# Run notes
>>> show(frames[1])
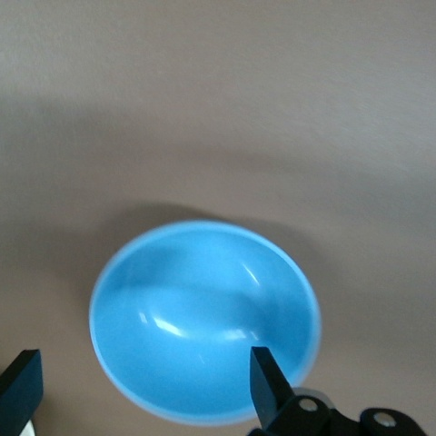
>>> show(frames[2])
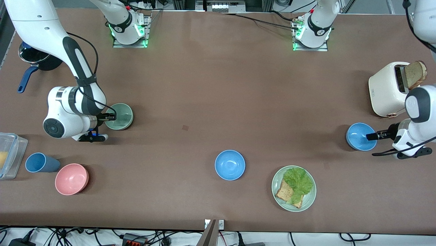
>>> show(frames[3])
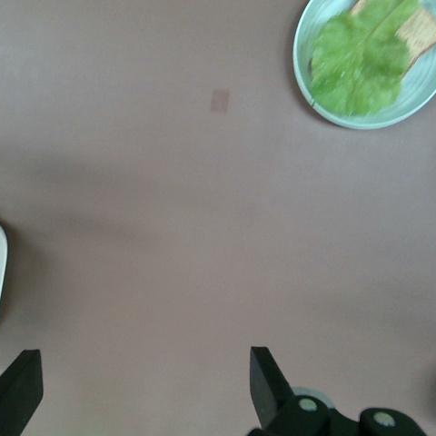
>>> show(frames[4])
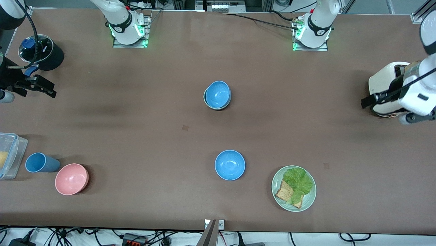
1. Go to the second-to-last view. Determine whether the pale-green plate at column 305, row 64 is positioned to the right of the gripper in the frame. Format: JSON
{"value": true}
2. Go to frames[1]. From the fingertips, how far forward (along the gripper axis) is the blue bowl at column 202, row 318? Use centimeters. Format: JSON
{"value_cm": 10}
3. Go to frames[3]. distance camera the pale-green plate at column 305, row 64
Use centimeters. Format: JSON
{"value_cm": 45}
